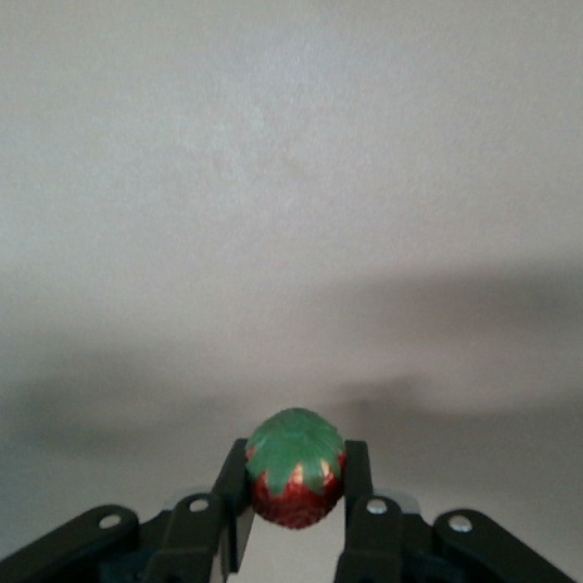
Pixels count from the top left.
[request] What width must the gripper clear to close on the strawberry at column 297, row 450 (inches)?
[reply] 1.1 inches
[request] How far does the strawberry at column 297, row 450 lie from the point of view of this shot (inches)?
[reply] 5.2 inches
